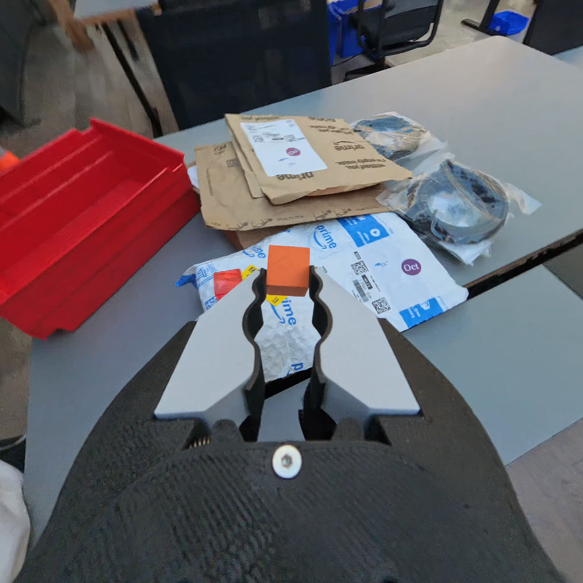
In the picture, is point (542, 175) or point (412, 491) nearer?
point (412, 491)

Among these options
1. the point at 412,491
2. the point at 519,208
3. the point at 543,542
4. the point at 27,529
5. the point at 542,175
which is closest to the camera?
the point at 412,491

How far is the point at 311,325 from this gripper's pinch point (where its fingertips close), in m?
0.130

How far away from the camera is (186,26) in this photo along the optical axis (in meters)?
0.558

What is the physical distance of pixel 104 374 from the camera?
0.309m

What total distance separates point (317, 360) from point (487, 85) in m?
0.837

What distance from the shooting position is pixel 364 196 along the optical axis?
1.271ft

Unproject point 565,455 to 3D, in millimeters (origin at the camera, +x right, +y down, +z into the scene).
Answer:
(1050, 631, 938)

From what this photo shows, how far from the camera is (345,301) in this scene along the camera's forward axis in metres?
0.104

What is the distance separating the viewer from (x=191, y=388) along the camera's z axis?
0.227 ft

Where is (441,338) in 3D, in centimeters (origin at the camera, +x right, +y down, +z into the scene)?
(19.0, 6.0, 31.0)

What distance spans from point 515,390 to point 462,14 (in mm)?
4654

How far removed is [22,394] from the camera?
115.1cm

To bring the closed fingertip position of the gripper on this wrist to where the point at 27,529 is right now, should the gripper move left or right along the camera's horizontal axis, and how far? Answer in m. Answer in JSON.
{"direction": "left", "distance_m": 0.256}

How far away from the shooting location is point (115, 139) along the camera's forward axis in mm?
410

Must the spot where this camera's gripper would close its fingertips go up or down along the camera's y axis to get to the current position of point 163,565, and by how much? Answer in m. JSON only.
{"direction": "down", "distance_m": 0.056}

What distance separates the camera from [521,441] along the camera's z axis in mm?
257

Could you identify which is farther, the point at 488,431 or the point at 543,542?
the point at 543,542

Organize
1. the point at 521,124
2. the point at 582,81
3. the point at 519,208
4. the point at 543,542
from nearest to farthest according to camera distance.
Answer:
the point at 519,208
the point at 521,124
the point at 582,81
the point at 543,542

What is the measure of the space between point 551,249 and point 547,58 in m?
0.622

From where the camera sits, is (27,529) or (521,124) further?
(521,124)

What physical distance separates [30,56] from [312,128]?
5.181 meters

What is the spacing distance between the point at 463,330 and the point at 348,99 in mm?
576

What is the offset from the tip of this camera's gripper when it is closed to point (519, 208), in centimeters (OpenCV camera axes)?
(33.2, -10.7, 20.2)

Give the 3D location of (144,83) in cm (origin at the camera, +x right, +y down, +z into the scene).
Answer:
(-158.1, -223.5, 263.4)

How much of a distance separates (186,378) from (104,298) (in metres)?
0.369

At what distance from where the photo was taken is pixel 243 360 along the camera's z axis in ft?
0.254
